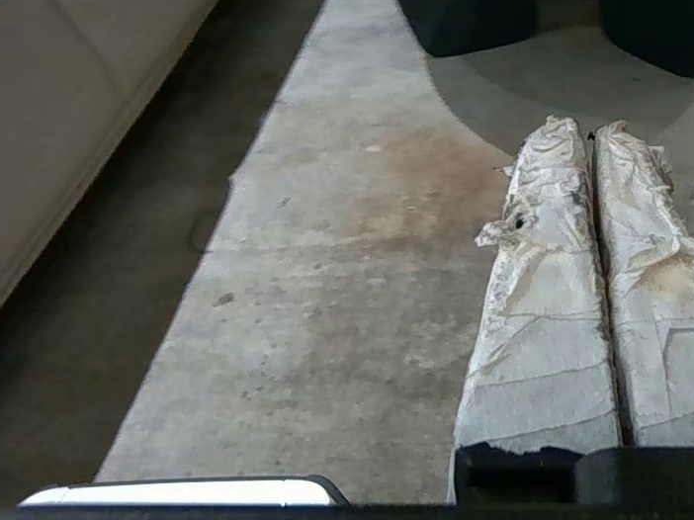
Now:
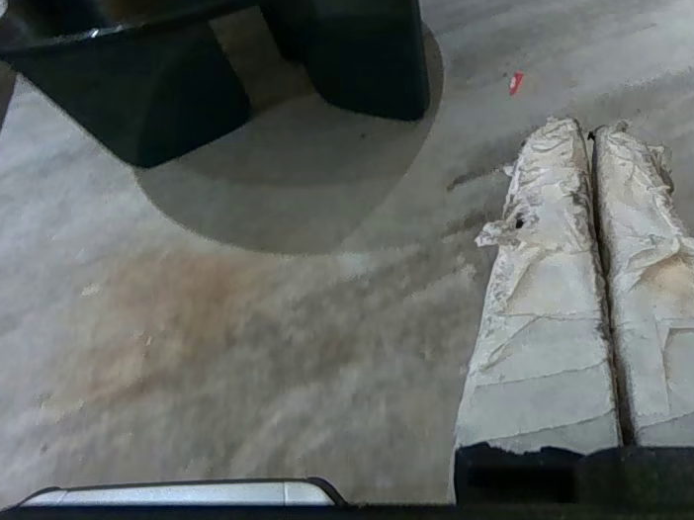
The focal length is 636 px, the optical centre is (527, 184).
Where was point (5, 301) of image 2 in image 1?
[309, 137]
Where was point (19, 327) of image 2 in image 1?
[315, 162]
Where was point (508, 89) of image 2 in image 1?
out of view
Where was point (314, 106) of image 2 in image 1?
[593, 39]
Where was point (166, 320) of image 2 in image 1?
[428, 194]
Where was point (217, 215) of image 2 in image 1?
[488, 115]
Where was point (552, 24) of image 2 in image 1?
out of view
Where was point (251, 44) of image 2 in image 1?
out of view
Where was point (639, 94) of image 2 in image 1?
out of view
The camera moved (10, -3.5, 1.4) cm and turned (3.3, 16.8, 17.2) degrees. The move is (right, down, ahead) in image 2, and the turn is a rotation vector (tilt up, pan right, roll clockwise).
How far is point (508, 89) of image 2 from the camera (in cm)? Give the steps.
Match in image 1: out of view, so can't triangulate
Estimated depth: about 121.2 cm
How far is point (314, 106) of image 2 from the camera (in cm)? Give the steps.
Match in image 1: (593, 39)
Lens distortion: small
Without the rotation = (593, 39) rotated by (-3.3, -16.8, -17.2) degrees = (367, 89)
Disparity in x = 367 - 314 = 53 px
Pixels from centre = 367 - 527 = -160 px
Depth = (focal length * move right - pixels from centre * move ahead) / disparity = (636 * 10 - (-160) * 1.4) / 53 = (6360 - (-224)) / 53 = 6584 / 53 = 124.2 cm
